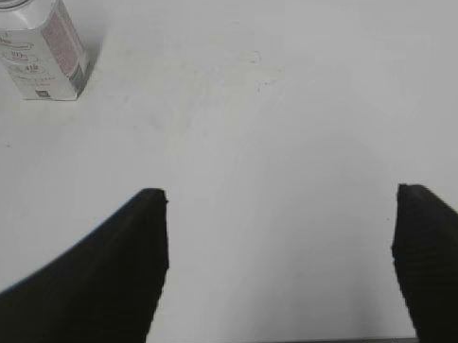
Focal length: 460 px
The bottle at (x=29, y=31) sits 34.3 centimeters from the gripper's fingertips.
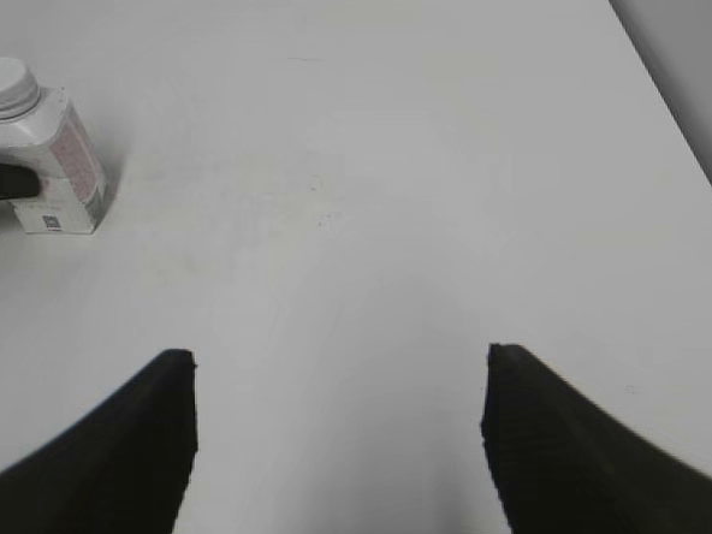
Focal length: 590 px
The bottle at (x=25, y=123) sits 34.5 centimeters from the gripper's fingertips.
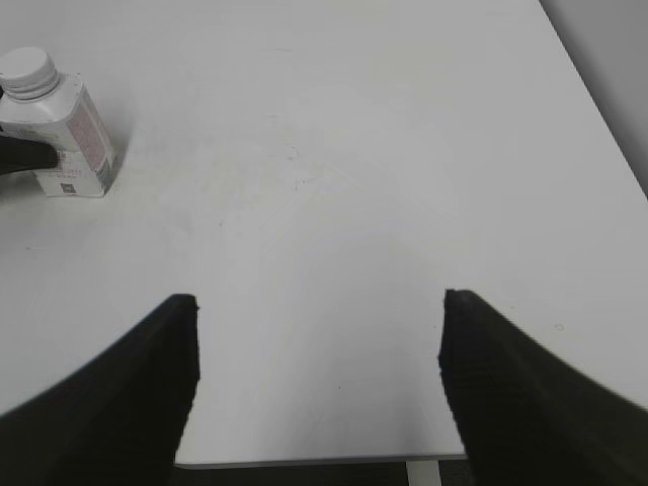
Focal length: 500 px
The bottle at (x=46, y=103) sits 34.5 centimeters from the gripper's fingertips.
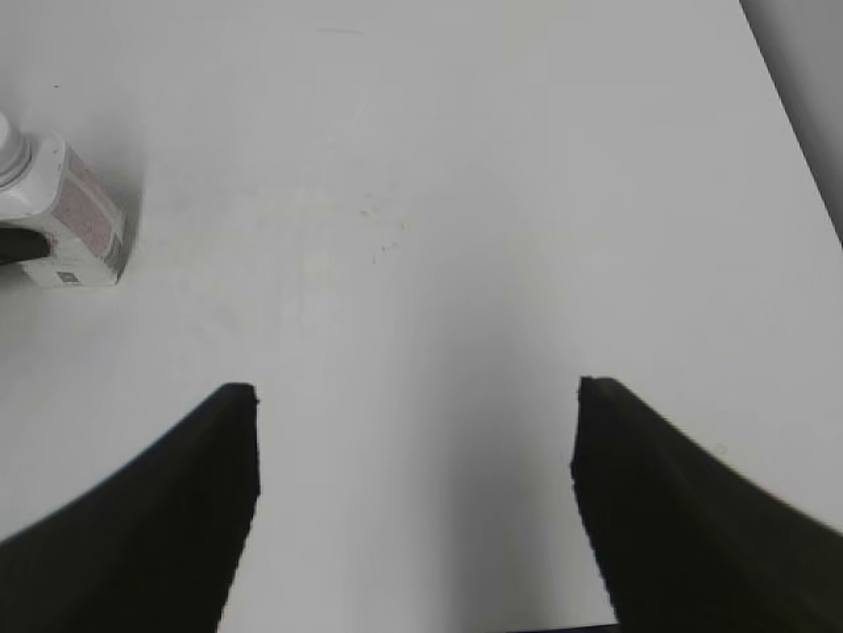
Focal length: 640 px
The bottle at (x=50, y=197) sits 32.0 centimeters from the gripper's fingertips.
